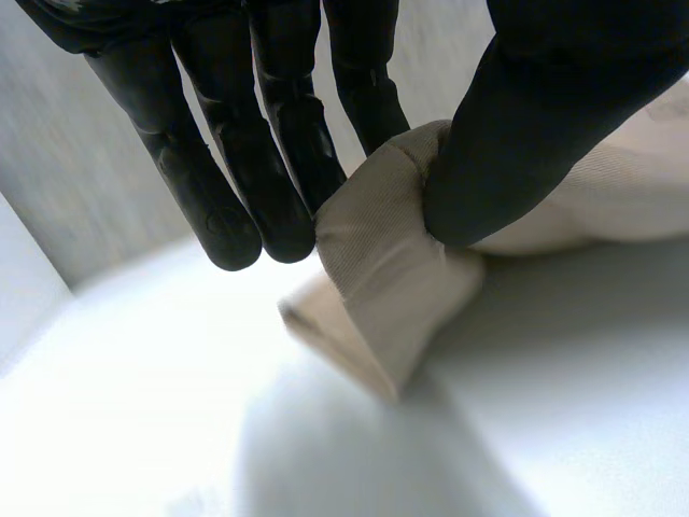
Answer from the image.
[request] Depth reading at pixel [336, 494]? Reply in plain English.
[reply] Depth: 17.4 cm.
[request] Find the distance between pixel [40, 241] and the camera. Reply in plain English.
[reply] Somewhere near 66.7 cm.
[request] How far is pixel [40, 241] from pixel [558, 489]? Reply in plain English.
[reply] Around 77.3 cm.
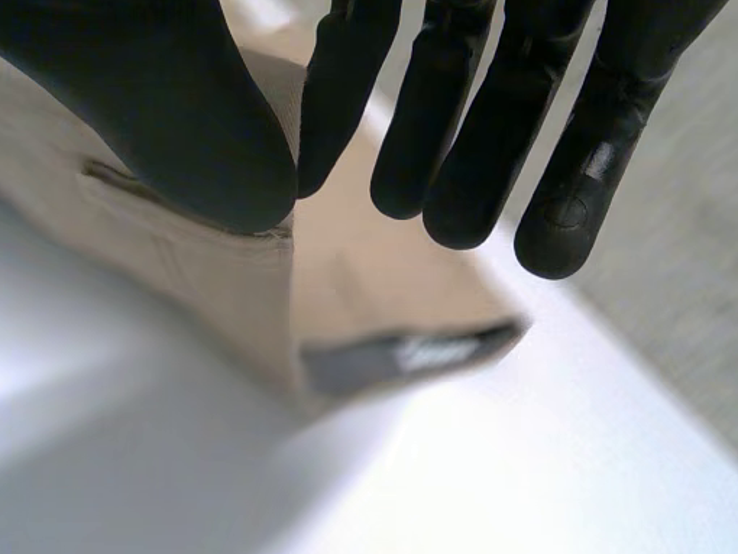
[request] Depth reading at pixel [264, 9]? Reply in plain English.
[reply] Depth: 68.1 cm.
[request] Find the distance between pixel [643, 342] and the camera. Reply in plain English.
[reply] Somewhere near 62.8 cm.
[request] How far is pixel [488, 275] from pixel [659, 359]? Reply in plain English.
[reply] Around 25.3 cm.
